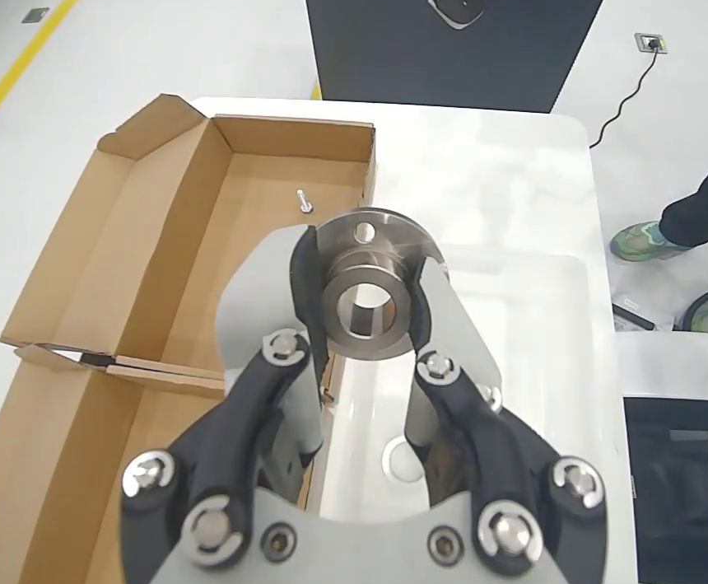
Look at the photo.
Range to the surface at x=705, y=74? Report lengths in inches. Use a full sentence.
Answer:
The photo places the surface at x=705, y=74 at a depth of 57.5 in.
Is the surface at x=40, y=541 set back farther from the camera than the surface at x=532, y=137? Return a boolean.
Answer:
false
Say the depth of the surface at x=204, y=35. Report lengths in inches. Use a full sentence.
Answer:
The distance between the lens and the surface at x=204, y=35 is 67.6 in.
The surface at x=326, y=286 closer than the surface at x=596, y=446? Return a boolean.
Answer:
true
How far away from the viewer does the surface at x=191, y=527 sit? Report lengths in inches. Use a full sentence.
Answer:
Relative to the camera, the surface at x=191, y=527 sits at a depth of 2.4 in.
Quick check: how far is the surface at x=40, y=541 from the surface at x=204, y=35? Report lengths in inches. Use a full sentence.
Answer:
A straight line from the surface at x=40, y=541 to the surface at x=204, y=35 would be 78.9 in long.
